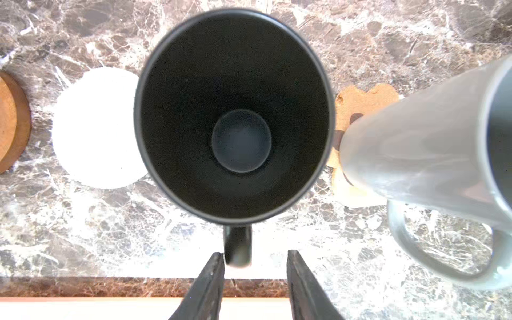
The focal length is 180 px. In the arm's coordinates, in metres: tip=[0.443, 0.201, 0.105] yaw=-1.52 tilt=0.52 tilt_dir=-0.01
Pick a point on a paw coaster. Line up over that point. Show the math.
Paw coaster: pixel (365, 96)
Spot straight below the gripper: (253, 261)
Error right in the image ≈ 0.122 m
Error up in the image ≈ 0.115 m
Image right, in the arm's axes = (cos(yaw), sin(yaw)) = (cos(-1.52), sin(-1.52)) = (0.051, -0.999)
Image up, in the arm's axes = (-sin(yaw), cos(yaw)) = (0.999, 0.051)
Move = error right × image right + error up × image up = 0.122 × (0.051, -0.999) + 0.115 × (0.999, 0.051) = (0.121, -0.116) m
Target = tip + move = (0.443, 0.201) + (0.121, -0.116) = (0.564, 0.085) m
Length of the move = √(0.121² + (-0.116)²) = 0.168 m
Lined up already (within 0.02 m)? 0.168 ≥ 0.02, so no
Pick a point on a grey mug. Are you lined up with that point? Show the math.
Grey mug: pixel (415, 144)
Spot straight below the gripper: (253, 261)
Error right in the image ≈ 0.092 m
Error up in the image ≈ 0.057 m
Image right, in the arm's axes = (cos(yaw), sin(yaw)) = (cos(-1.52), sin(-1.52)) = (0.051, -0.999)
Image up, in the arm's axes = (-sin(yaw), cos(yaw)) = (0.999, 0.051)
Move = error right × image right + error up × image up = 0.092 × (0.051, -0.999) + 0.057 × (0.999, 0.051) = (0.062, -0.089) m
Target = tip + move = (0.443, 0.201) + (0.062, -0.089) = (0.505, 0.112) m
Length of the move = √(0.062² + (-0.089)²) = 0.108 m
Lined up (within 0.02 m)? 0.108 ≥ 0.02, so no
